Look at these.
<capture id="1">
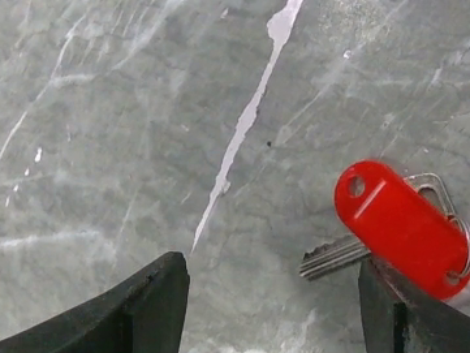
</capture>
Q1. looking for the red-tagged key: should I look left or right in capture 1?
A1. Right

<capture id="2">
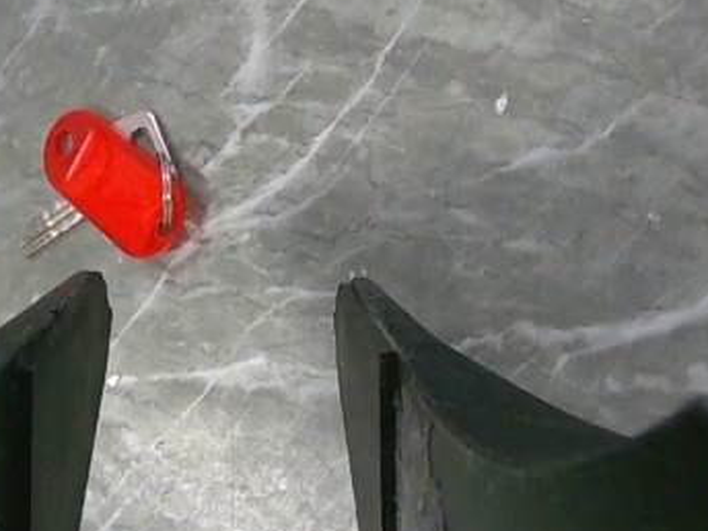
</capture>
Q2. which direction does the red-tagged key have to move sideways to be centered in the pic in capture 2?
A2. Right

